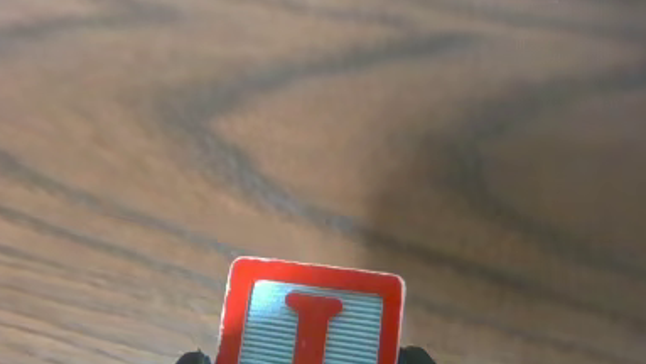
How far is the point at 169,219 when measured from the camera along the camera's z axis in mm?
177

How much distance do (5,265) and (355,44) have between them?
0.460 feet

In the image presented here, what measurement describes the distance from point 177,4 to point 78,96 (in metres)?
0.049

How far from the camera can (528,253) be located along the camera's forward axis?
160 mm

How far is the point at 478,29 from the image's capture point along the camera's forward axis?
178 millimetres

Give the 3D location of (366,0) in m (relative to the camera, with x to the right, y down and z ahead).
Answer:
(0.014, -0.061, 0.186)

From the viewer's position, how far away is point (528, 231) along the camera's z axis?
0.162 meters

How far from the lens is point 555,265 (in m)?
0.158

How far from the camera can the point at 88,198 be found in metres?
0.182

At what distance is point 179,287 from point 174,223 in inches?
0.82

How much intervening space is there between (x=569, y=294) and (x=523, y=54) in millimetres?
74

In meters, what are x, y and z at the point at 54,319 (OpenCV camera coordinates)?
(-0.088, 0.045, 0.174)

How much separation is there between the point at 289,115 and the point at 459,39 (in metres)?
0.060

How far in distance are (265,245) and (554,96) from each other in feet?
0.325

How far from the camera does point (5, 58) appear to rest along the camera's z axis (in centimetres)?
20.0

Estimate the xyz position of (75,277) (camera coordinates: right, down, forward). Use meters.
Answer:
(-0.082, 0.032, 0.176)

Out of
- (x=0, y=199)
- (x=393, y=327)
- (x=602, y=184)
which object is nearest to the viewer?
(x=393, y=327)

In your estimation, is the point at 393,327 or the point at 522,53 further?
the point at 522,53

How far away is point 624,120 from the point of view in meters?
0.166

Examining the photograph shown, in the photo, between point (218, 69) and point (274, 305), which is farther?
point (218, 69)

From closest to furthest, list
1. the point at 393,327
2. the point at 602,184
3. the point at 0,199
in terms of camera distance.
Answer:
the point at 393,327, the point at 602,184, the point at 0,199

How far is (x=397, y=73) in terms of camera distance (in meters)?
0.178

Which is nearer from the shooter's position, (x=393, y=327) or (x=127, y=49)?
(x=393, y=327)
